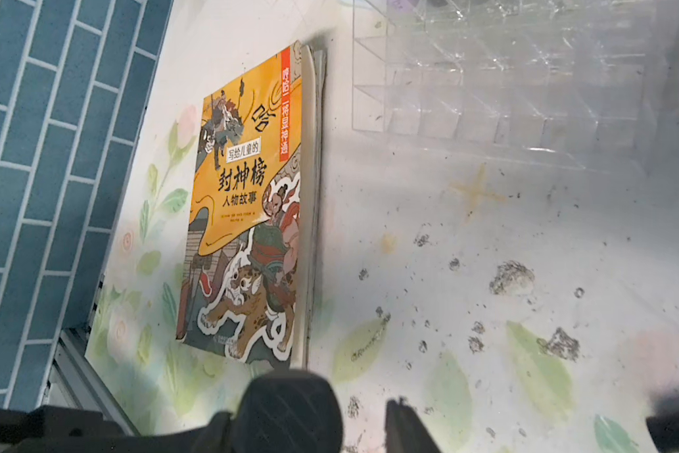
which direction should the robot hand go, and how much, to face the organizer at x=547, y=60 straight on
[a] 13.0 cm to the right, 3.2 cm down
[b] 13.0 cm to the left, 3.2 cm down
[c] 13.0 cm to the right, 3.2 cm up
[d] 13.0 cm to the left, 3.2 cm up
c
Along the approach direction, how far is the organizer at x=547, y=60 past the fingertips?
[a] 17.7 cm
[b] 32.3 cm
a
